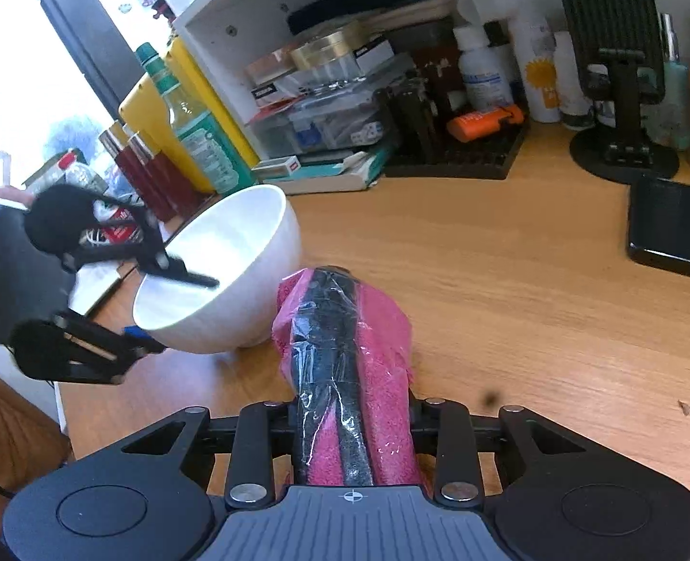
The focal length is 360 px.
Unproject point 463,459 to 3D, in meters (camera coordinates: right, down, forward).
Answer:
(0.025, 0.037, 0.066)

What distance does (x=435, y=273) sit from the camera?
20.7 cm

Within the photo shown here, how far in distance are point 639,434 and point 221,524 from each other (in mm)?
155

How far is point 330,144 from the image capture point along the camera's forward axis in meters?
0.31

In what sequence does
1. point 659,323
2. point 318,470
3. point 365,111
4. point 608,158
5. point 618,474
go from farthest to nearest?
point 365,111, point 608,158, point 659,323, point 318,470, point 618,474

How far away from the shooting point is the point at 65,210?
0.474 ft

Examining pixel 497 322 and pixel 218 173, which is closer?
pixel 497 322

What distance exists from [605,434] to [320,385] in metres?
0.12

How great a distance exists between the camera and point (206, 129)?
334 mm

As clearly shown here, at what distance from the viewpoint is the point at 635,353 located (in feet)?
0.40

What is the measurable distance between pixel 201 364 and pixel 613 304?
26.0cm

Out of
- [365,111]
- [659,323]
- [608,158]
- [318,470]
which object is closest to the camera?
[318,470]

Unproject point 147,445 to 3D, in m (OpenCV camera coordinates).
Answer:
(-0.049, 0.039, 0.071)

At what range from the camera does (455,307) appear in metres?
0.18

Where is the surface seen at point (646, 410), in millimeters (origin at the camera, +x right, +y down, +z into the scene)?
(129, 53, 105)

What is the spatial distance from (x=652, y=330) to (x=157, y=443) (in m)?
0.20

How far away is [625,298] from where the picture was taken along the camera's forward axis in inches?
5.47

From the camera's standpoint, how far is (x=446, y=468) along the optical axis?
0.06 m

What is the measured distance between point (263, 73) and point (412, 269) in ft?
0.81

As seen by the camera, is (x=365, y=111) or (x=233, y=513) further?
(x=365, y=111)

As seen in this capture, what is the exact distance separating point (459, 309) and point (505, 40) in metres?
0.25

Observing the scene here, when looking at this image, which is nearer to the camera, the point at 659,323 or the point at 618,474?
the point at 618,474

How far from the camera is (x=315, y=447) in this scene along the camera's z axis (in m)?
0.08
